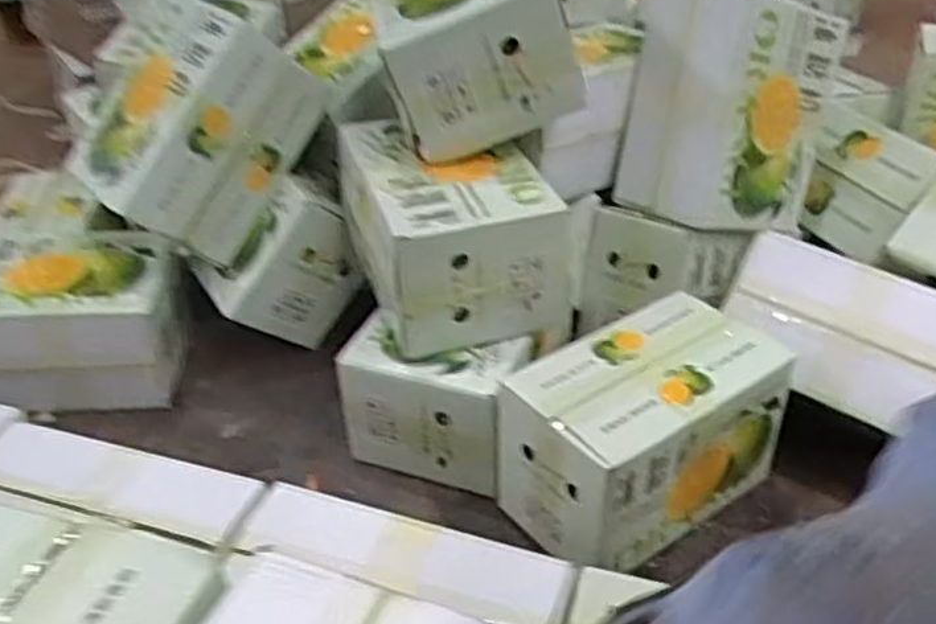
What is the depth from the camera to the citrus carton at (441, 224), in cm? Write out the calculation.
Opposite edges: (402, 130), (402, 356)
Physical span across the view ≈ 25.7 cm
Span in pixels = 356 − 130 = 226 px
Focal length ≈ 860 px
Distance from the camera = focal length × physical span / span in pixels = 860 × 25.7 / 226 = 97.8 cm
